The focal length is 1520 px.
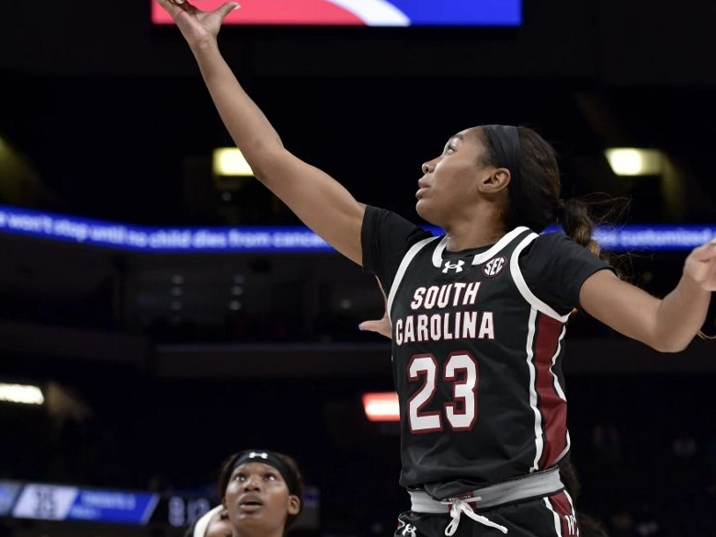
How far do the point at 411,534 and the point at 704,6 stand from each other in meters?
21.5

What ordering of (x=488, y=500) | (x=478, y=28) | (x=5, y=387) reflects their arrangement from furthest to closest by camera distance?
(x=5, y=387), (x=478, y=28), (x=488, y=500)

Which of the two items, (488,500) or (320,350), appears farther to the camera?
(320,350)

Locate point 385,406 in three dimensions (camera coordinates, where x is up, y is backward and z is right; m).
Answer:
(-2.41, -26.57, 0.48)

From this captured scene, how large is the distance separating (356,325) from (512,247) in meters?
22.4

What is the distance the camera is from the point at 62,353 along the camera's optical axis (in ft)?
85.4

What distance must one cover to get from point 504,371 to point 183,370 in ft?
75.8

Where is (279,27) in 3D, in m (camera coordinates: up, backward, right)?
(3.53, -22.43, -1.14)

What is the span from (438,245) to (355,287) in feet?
80.4

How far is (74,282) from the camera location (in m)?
27.7

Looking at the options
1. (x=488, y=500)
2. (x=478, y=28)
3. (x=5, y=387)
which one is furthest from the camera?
(x=5, y=387)

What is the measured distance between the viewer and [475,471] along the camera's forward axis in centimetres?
339

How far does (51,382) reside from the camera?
88.4 ft

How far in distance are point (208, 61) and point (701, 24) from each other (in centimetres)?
2106

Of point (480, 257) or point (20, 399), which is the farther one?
point (20, 399)

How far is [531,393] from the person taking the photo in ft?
11.4

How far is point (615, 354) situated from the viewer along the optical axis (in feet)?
85.0

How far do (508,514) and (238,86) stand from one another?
137 cm

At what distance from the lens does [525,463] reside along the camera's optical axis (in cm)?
340

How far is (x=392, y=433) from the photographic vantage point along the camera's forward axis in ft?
88.8

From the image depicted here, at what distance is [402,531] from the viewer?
138 inches

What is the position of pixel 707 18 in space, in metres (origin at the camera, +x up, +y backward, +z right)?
(3.95, -23.87, 5.52)

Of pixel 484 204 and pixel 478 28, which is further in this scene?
pixel 478 28
